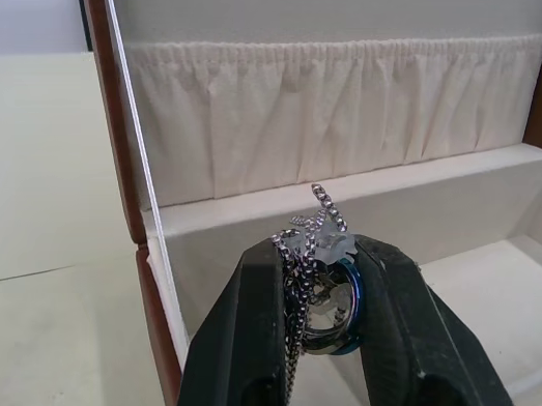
camera range to the spot at (416, 342) - 0.061 metres
farther of the spot at (425, 99) and the spot at (367, 1) - The spot at (425, 99)
the spot at (479, 58) depth - 0.193 metres
